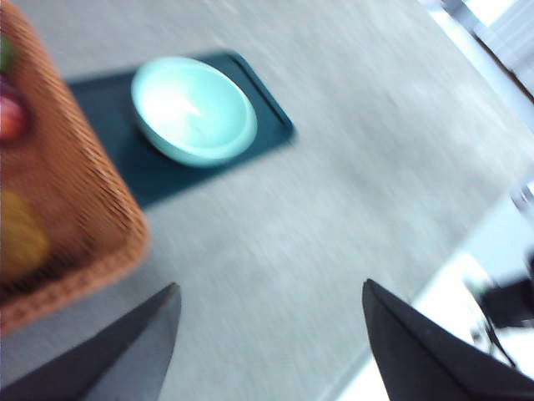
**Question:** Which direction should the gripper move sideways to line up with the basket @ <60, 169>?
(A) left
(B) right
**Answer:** A

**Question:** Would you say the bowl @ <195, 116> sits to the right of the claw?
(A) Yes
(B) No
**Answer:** B

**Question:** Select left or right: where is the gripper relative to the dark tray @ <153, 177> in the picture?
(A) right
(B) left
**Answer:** A

